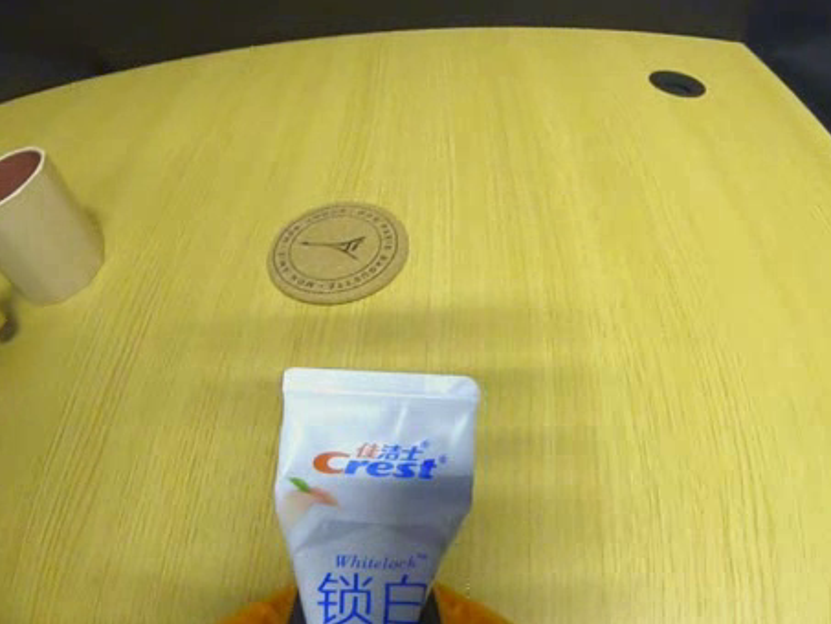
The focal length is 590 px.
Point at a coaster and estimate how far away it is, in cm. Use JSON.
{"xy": [342, 252], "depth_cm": 38.2}
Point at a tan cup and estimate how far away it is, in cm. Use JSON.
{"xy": [32, 228], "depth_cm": 34.9}
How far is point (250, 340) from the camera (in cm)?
35.1
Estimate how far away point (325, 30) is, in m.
0.578
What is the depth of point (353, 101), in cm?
50.8
